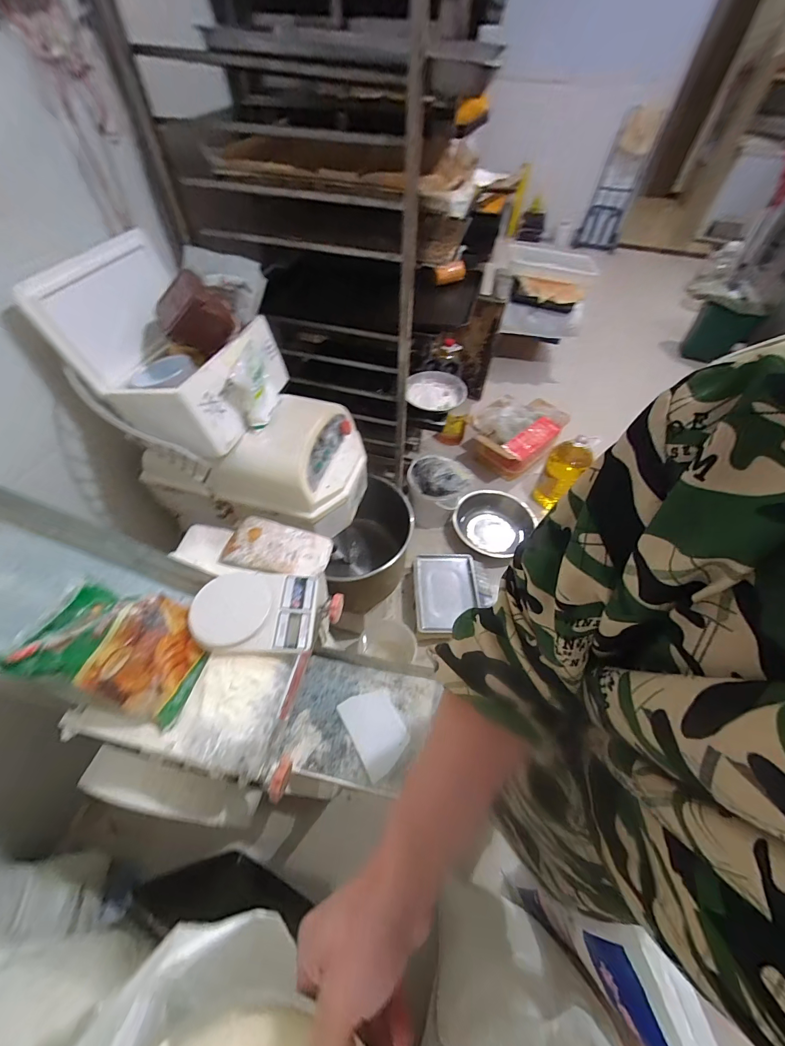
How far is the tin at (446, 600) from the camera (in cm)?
151.0
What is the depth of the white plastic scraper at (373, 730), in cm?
94.5
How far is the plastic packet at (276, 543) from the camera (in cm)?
81.3
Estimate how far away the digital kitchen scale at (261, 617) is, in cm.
69.8
